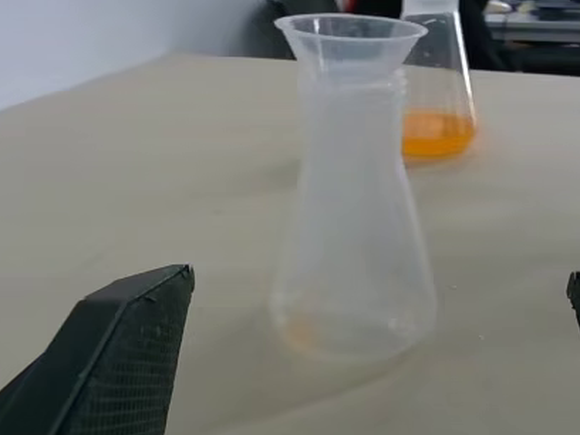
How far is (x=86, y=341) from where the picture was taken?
69 millimetres

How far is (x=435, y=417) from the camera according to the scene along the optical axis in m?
0.231

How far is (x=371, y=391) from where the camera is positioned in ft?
0.815

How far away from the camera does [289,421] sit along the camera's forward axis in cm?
23.7

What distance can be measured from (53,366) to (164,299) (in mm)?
24

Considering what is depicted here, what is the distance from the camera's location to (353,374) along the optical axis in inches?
10.17

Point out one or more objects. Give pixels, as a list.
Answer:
- conical flask (437, 66)

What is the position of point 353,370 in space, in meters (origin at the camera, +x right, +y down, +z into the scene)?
(0.030, 0.073, 0.261)

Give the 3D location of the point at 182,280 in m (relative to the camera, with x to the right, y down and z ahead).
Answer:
(-0.018, 0.011, 0.099)

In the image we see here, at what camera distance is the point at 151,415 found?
8.1 cm

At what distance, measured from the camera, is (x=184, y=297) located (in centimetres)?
10.0

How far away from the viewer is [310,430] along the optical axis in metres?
0.232

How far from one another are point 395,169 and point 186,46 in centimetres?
78.9
